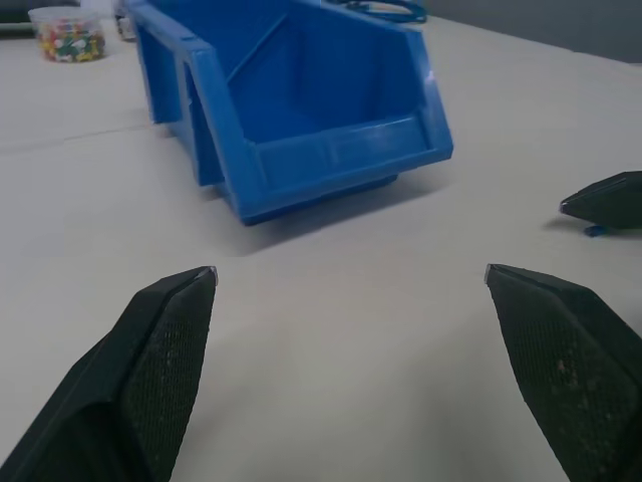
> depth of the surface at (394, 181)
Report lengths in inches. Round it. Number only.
9
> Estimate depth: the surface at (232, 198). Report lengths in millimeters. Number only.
156
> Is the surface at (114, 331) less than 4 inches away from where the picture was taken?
yes
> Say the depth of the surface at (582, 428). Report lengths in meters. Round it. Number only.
0.07
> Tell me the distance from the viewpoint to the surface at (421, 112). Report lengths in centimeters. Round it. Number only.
20
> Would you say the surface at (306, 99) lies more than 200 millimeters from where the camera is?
yes
